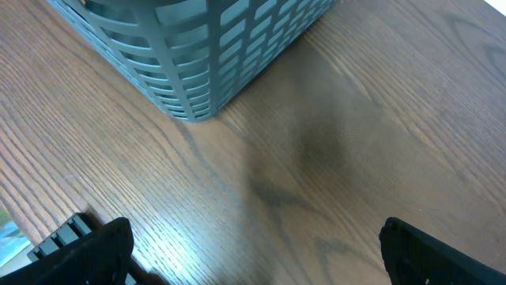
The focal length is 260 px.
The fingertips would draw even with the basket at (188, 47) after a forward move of 0.10 m.
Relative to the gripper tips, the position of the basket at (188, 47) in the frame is higher.
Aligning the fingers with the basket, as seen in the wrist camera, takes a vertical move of 0.06 m up.
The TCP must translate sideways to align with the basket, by 0.04 m left.
